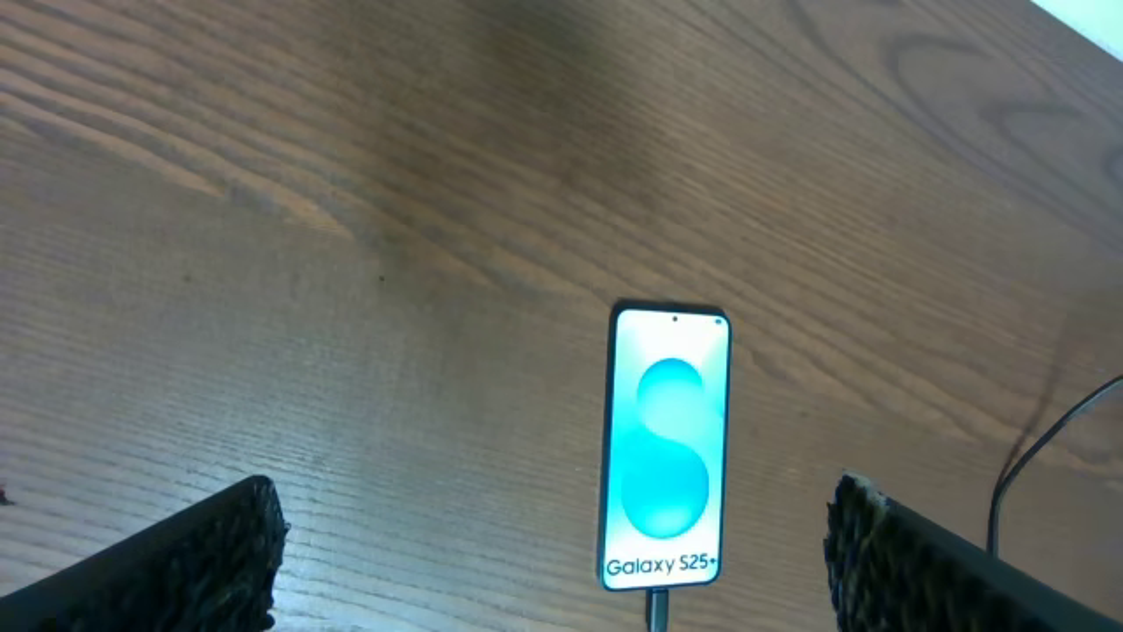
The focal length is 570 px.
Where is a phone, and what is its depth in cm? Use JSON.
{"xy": [669, 336], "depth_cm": 32.4}
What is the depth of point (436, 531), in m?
0.29
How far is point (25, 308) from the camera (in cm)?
24.1
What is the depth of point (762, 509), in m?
0.35
